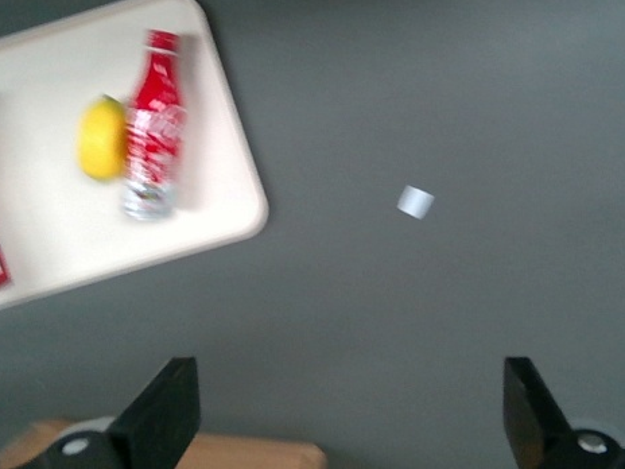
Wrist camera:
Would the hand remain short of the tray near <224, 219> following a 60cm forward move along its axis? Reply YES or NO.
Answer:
NO
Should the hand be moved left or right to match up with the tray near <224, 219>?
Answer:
Left
